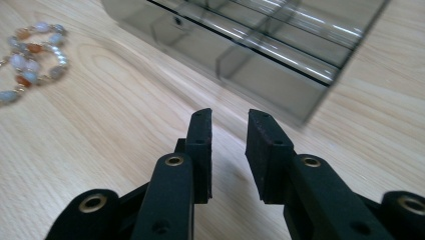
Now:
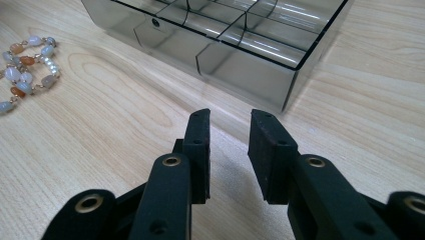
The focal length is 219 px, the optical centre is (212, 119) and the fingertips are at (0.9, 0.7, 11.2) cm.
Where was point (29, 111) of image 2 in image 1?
[35, 103]
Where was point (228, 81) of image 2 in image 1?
[246, 87]
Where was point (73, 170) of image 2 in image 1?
[81, 170]
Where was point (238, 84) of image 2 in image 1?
[257, 91]
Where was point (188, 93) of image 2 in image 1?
[204, 96]
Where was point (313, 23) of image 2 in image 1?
[333, 33]
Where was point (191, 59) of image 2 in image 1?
[210, 61]
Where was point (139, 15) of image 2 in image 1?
[156, 9]
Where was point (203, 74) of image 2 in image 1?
[222, 78]
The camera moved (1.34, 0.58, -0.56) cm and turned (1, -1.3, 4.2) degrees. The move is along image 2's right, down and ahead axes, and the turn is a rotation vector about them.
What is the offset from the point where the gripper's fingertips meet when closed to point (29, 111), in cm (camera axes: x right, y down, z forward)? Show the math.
Same point in image 1: (35, 103)
Lens distortion: small, but the point shifts too little to triangulate reliably
Depth by eye ~ 15.4 cm
Right of the camera = (x - centre x) * depth / focal length = (29 - 212) * 15.4 / 219 = -12.9 cm
Down from the camera = (y - centre y) * depth / focal length = (111 - 119) * 15.4 / 219 = -0.6 cm
From the fingertips = (right, down, depth) - fingertips = (-12.9, -0.6, 15.4) - (0.9, 0.7, 11.2) = (-13.8, -1.3, 4.2) cm
Between the fingers? no
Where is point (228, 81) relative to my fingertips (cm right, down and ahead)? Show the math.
Same point in image 1: (246, 87)
Lens distortion: small
With the camera's turn undone = (246, 87) rotated by (-1, 1.3, -4.2) degrees = (249, 88)
Shift in x = 249 - 228 = 21 px
Pixels from centre = 249 - 212 = 37 px
Depth = (focal length * move right - pixels from centre * move ahead) / shift = (219 * 1.34 - 37 * (-0.56)) / 21 = (293.46 - (-20.72)) / 21 = 314.18 / 21 = 15.0 cm
Right of the camera = (x - centre x) * depth / focal length = (228 - 212) * 15.0 / 219 = 1.1 cm
Down from the camera = (y - centre y) * depth / focal length = (81 - 119) * 15.0 / 219 = -2.6 cm
From the fingertips = (right, down, depth) - fingertips = (1.1, -2.6, 15.0) - (0.9, 0.7, 11.2) = (0.2, -3.3, 3.8) cm
Between the fingers? no
